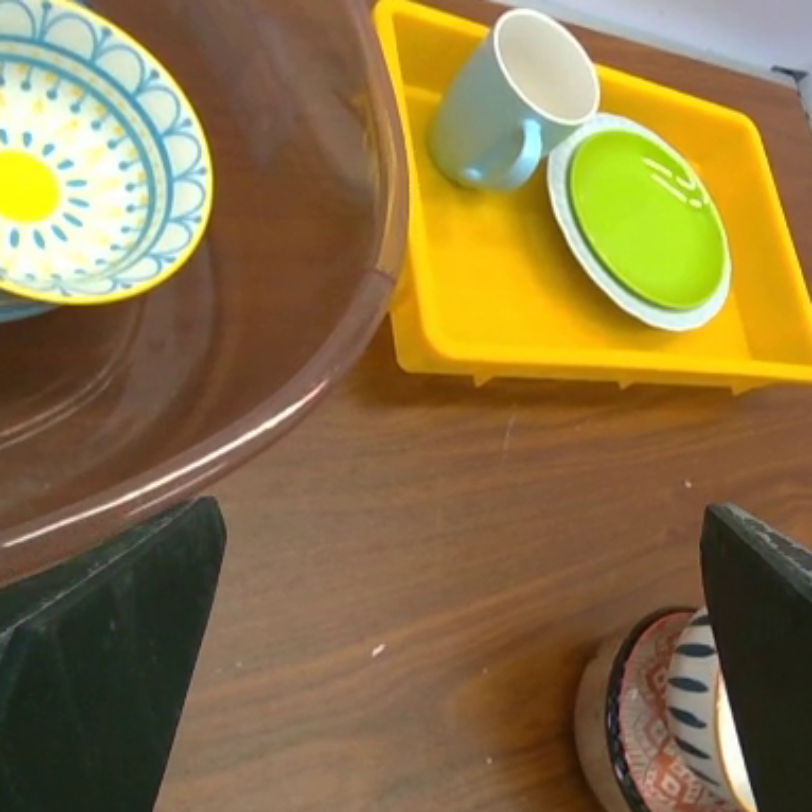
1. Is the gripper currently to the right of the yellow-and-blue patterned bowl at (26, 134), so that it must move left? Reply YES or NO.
YES
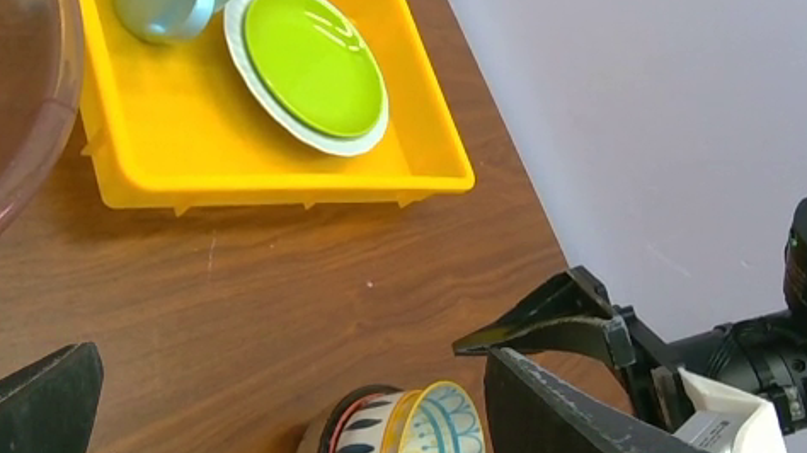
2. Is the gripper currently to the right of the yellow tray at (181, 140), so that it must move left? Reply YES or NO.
YES
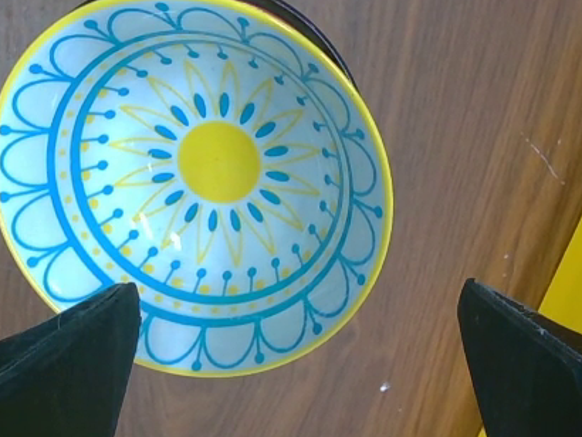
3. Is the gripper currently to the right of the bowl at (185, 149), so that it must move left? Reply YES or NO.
YES
